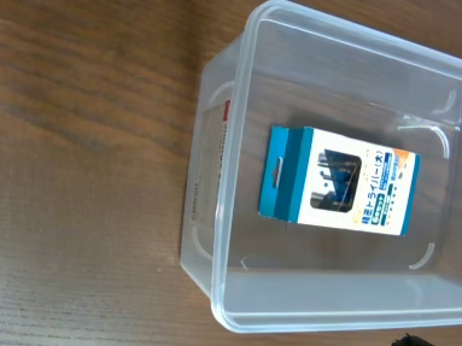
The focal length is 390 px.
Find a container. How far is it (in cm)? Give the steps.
Pixel: (358, 322)
Edges: (353, 329), (403, 39)
Size in pixels = sqrt((403 - 353)^2 + (329 - 39)^2) = 294 px
Real size ≈ 19.0 cm
Distance from the camera = focal length * real size / size in pixels = 390 * 19.0 / 294 = 25.2 cm
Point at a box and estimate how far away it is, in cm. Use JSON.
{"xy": [337, 181], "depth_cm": 31.8}
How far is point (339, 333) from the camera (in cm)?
38.2
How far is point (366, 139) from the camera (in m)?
0.364
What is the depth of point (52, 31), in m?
0.256
